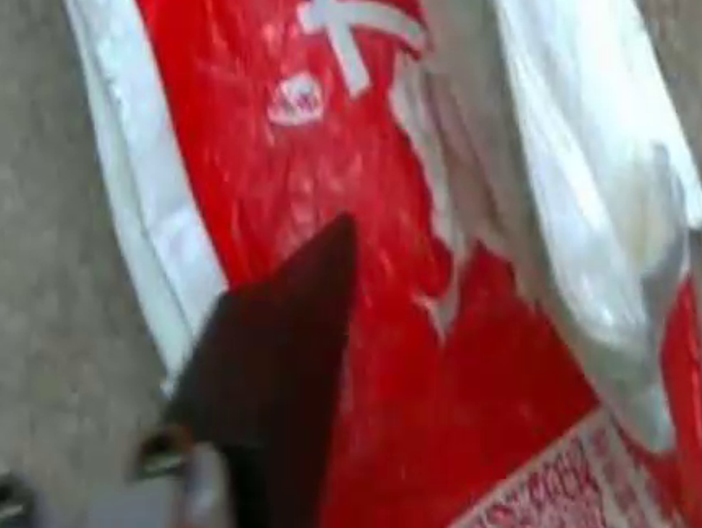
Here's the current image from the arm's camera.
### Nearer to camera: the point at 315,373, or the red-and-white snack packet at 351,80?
It's the point at 315,373.

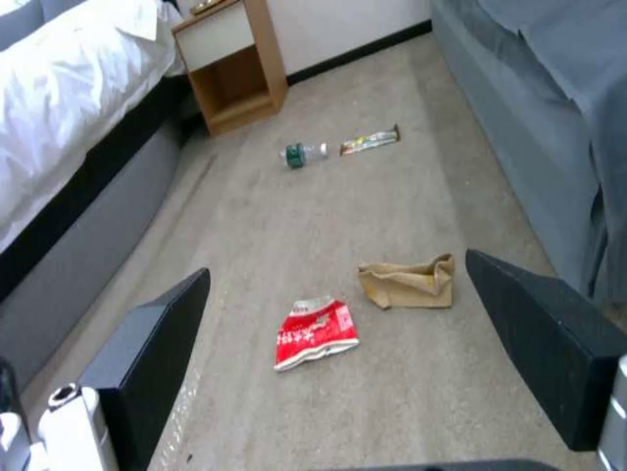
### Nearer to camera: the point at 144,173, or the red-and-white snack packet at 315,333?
It's the red-and-white snack packet at 315,333.

